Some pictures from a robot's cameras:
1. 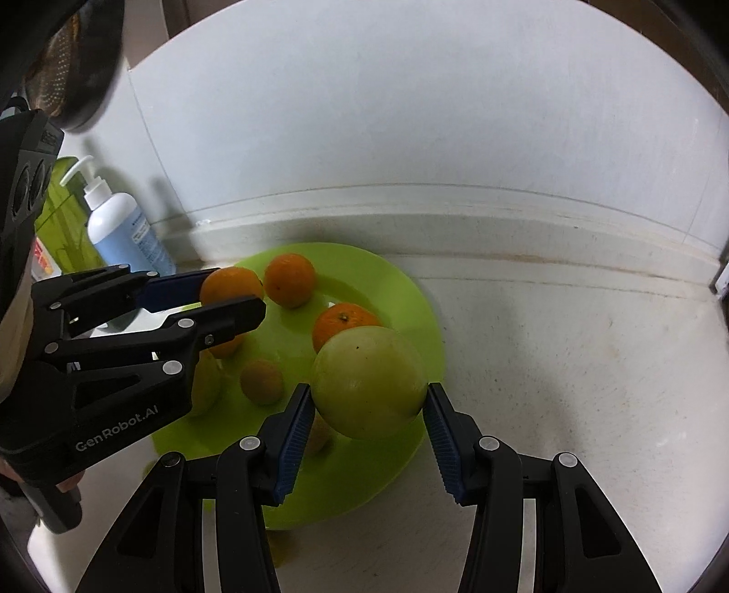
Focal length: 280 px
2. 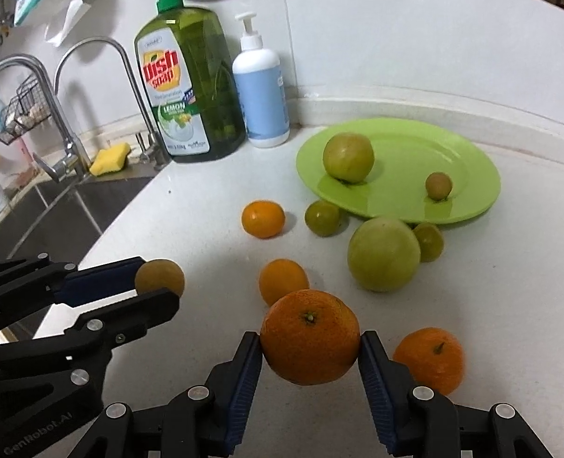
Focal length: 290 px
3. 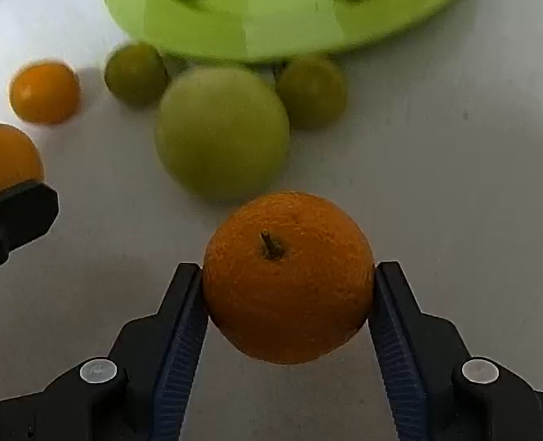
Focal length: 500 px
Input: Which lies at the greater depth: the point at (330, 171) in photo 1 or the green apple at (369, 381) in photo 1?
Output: The point at (330, 171) in photo 1
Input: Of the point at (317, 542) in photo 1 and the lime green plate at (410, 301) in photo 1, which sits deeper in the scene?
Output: The lime green plate at (410, 301) in photo 1
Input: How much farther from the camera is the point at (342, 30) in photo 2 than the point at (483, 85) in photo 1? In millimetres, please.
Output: 183 mm
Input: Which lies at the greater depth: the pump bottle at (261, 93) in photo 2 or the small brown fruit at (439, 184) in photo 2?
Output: The pump bottle
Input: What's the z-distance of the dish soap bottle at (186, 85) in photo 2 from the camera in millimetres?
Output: About 307 mm
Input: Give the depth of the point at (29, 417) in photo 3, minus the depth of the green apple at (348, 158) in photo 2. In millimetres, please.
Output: -178 mm
